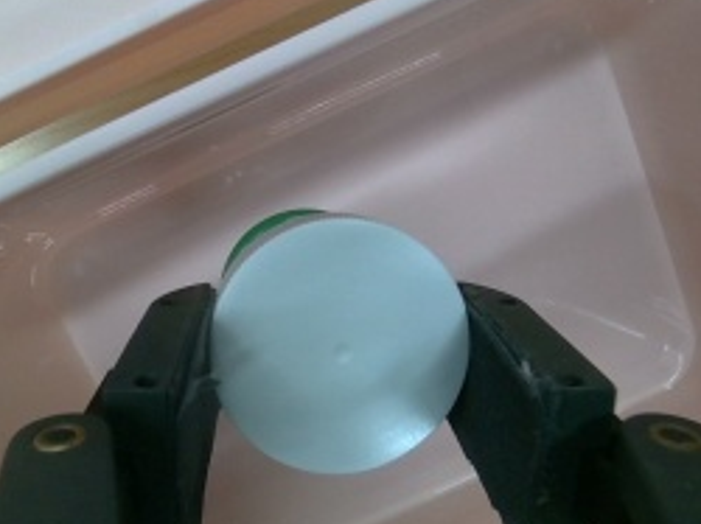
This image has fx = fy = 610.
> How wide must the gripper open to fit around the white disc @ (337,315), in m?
0.039 metres.
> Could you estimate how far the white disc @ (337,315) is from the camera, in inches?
3.6 inches.
